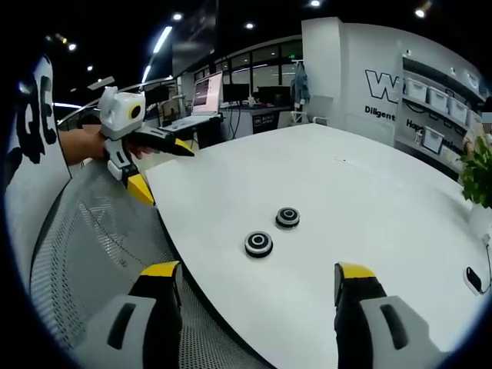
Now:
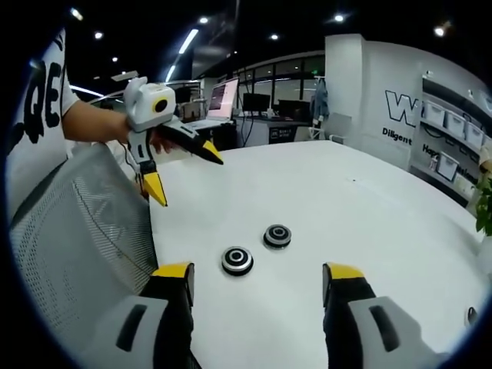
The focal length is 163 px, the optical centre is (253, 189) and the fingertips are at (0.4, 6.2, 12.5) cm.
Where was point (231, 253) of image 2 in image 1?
[253, 237]
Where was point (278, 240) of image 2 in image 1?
[289, 220]
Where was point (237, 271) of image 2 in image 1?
[260, 253]
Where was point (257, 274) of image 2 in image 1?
[276, 255]
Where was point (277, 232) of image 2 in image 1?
[287, 214]
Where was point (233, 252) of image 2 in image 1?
[254, 237]
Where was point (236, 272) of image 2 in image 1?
[259, 254]
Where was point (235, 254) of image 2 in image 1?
[257, 238]
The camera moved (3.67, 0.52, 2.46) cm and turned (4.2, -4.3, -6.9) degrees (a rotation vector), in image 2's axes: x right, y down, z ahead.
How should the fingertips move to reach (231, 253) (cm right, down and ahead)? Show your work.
In image 1: (253, 237)
Lens distortion: small
With the camera's turn undone = (253, 237) rotated by (-4.2, 4.3, 6.9) degrees = (259, 251)
Disparity in x = 259 - 231 = 28 px
Pixels from centre = 259 - 253 = 6 px
Depth = (focal length × move right - pixels from centre × move ahead) / disparity = (163 × 3.67 - 6 × 2.46) / 28 = (598.21 - 14.76) / 28 = 583.45 / 28 = 20.8 cm
Right of the camera ≈ -2.9 cm
Down from the camera ≈ 8.7 cm
Offset = (right, down, depth) - fingertips = (-2.9, 8.7, 20.8) - (0.4, 6.2, 12.5) = (-3.3, 2.5, 8.3) cm
Would closing now pinch that exact spot? no
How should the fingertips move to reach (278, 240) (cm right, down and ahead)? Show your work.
In image 1: (289, 220)
Lens distortion: small
With the camera's turn undone = (289, 220) rotated by (-4.2, 4.3, 6.9) degrees = (298, 238)
Disparity in x = 298 - 278 = 20 px
Pixels from centre = 298 - 253 = 45 px
Depth = (focal length × move right - pixels from centre × move ahead) / disparity = (163 × 3.67 - 45 × 2.46) / 20 = (598.21 - 110.7) / 20 = 487.51 / 20 = 24.4 cm
Right of the camera ≈ 4.0 cm
Down from the camera ≈ 8.0 cm
Offset = (right, down, depth) - fingertips = (4.0, 8.0, 24.4) - (0.4, 6.2, 12.5) = (3.6, 1.8, 11.9) cm
Would closing now pinch that exact spot? no
